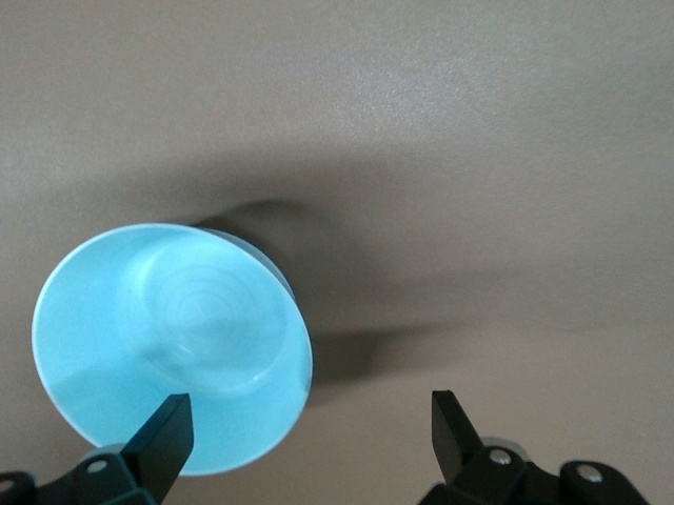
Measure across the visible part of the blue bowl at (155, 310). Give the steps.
Real span ≈ 11.7 cm
Edges: (38, 297), (308, 389)
Span in the image = √((308 - 38)² + (389 - 297)²) = 285 px
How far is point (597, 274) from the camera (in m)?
0.203
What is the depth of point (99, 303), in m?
0.196
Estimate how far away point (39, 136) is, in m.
0.190
